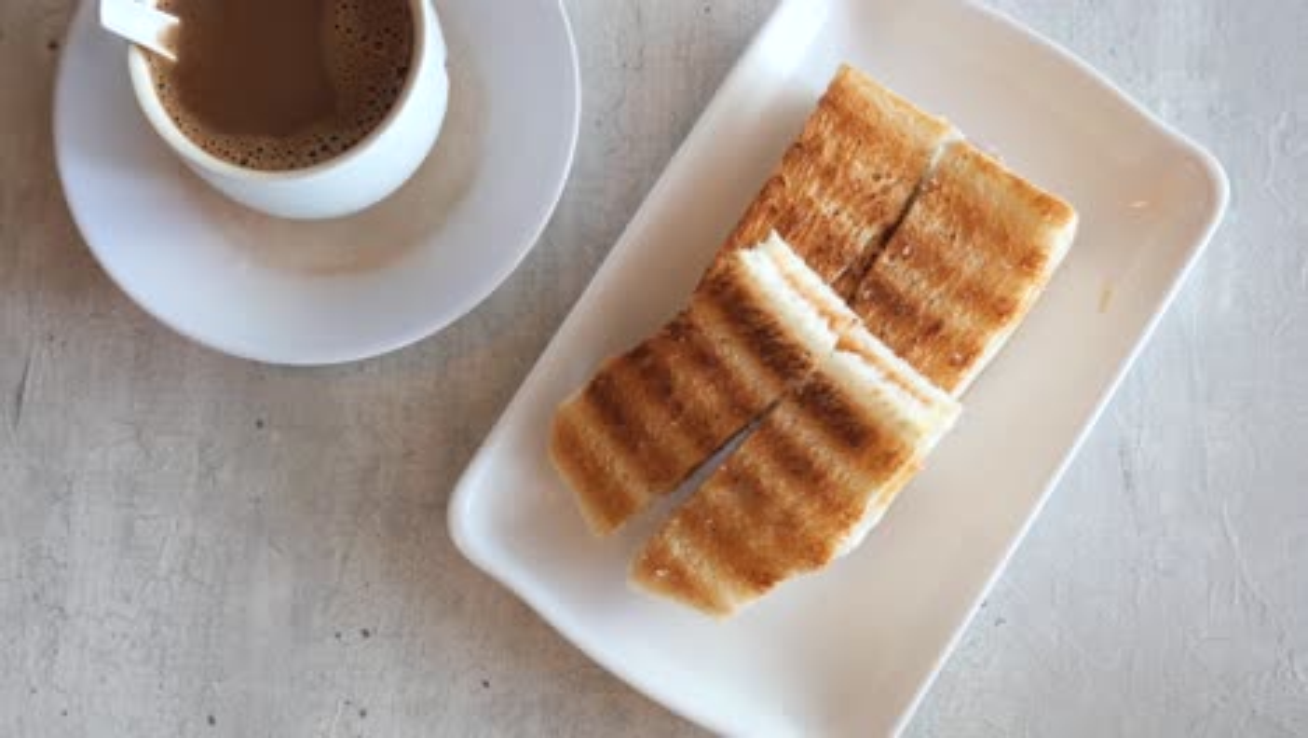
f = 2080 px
Q: What depth would a depth sensor at the camera report for the toasted bread slice at (800,482)?
(A) 24.3 cm
(B) 36.8 cm
(C) 56.0 cm
(D) 85.0 cm
A: C
Q: Not the length, the width: how wide is the toasted bread slice at (800,482)?
(A) 8.5 cm
(B) 4.0 cm
A: B
Q: What is the longest measurement of the toasted bread slice at (800,482)?
(A) 16.0 cm
(B) 9.0 cm
A: B
